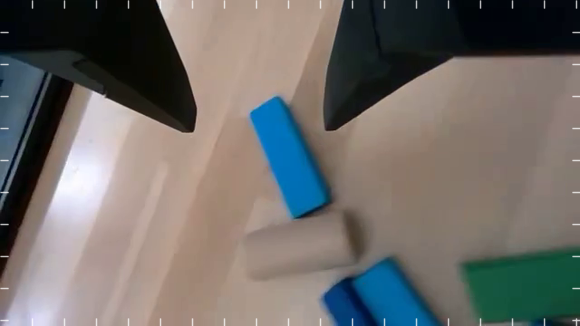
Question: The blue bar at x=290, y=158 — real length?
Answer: 7.7 cm

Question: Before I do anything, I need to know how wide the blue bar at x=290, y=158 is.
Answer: 2.7 cm

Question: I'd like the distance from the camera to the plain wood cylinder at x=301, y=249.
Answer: 15.5 cm

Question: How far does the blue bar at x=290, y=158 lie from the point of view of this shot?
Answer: 18.0 cm

